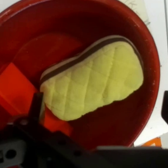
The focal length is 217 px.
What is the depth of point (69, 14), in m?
0.171
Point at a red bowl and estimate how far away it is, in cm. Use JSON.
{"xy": [53, 44], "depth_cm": 20.5}
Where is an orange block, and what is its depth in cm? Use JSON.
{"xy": [13, 88], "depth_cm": 17.6}
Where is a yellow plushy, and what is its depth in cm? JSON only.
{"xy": [93, 80], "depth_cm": 16.5}
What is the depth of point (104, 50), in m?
0.166
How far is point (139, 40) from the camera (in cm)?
17.3
